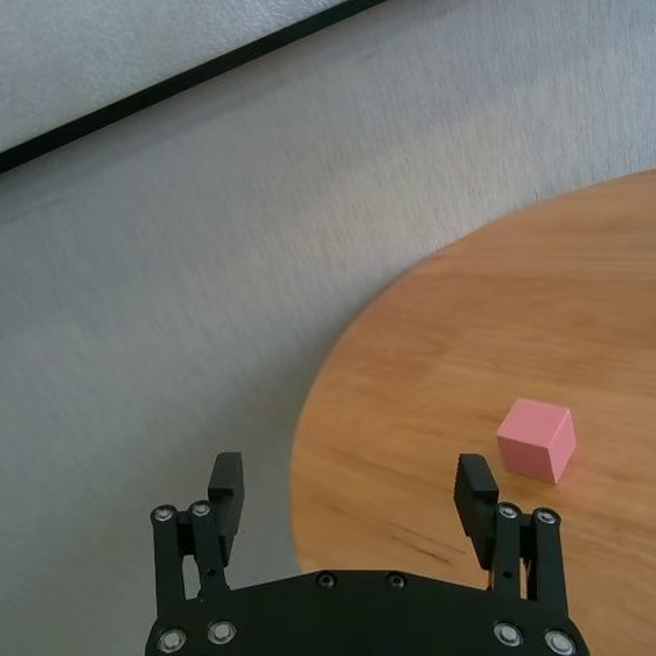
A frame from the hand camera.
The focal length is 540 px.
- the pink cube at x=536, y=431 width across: 4 centimeters
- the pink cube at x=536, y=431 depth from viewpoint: 29 centimeters
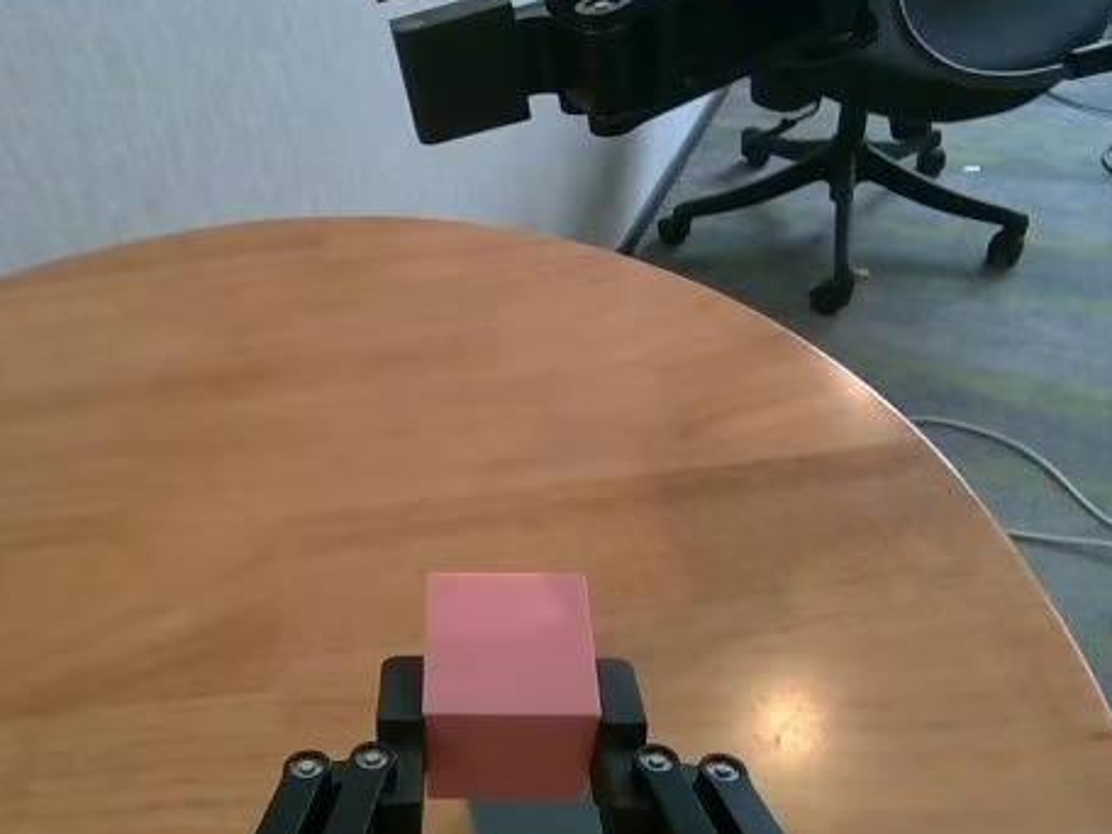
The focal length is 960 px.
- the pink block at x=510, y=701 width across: 3 centimeters
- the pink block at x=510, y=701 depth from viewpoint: 15 centimeters
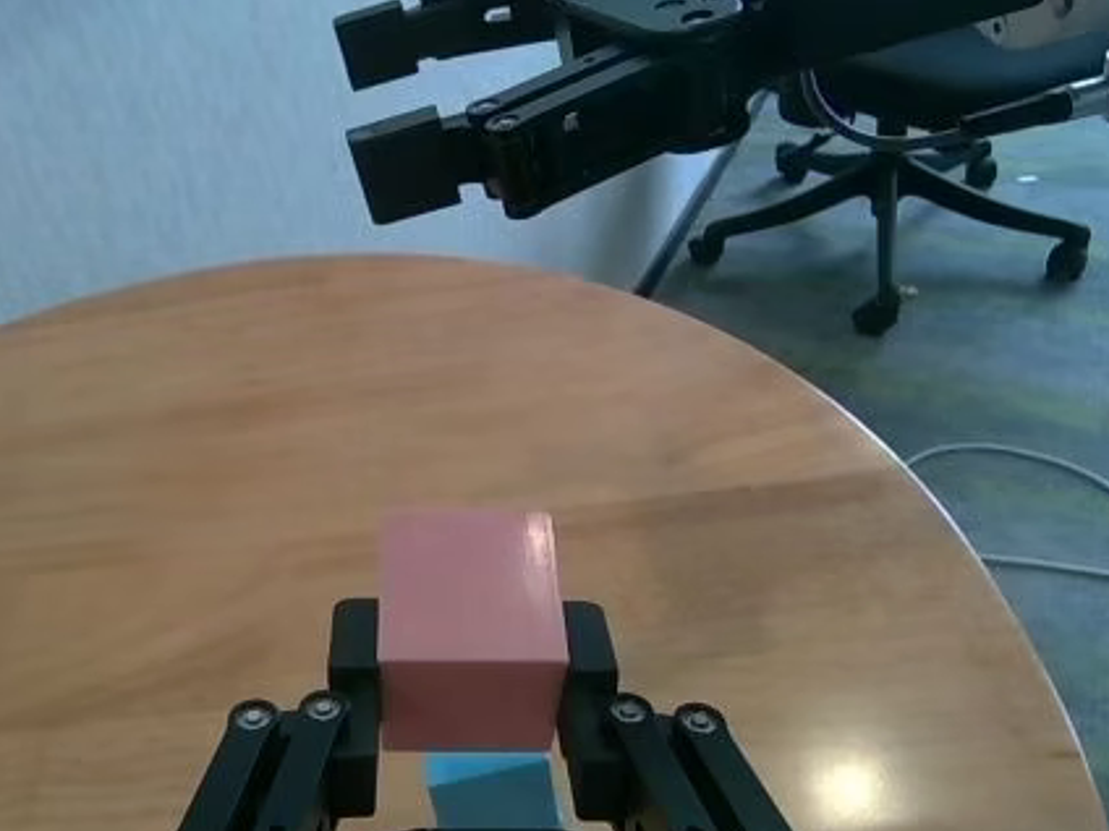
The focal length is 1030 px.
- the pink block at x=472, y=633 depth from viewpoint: 16 centimeters
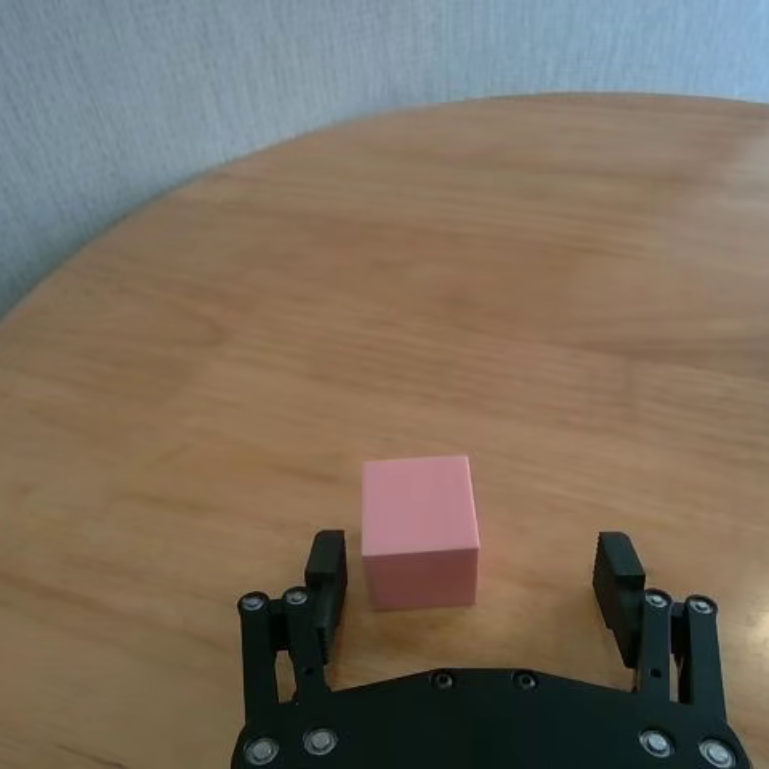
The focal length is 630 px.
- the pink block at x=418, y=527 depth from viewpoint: 16 centimeters
